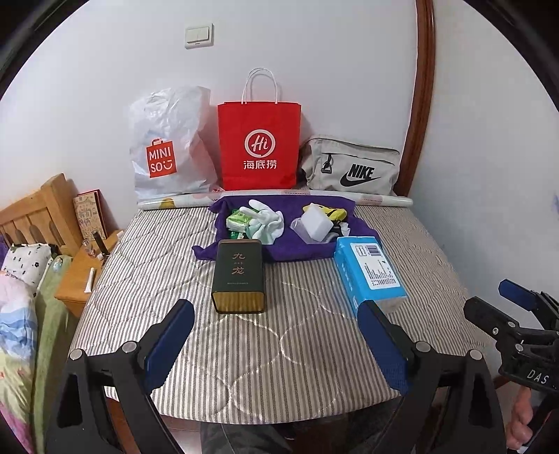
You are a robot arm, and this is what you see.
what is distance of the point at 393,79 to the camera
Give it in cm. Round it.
53

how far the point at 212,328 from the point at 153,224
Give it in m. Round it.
0.35

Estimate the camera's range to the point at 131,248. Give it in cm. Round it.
44

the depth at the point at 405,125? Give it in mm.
657

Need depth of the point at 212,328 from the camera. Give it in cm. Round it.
31

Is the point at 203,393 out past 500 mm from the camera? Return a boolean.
false

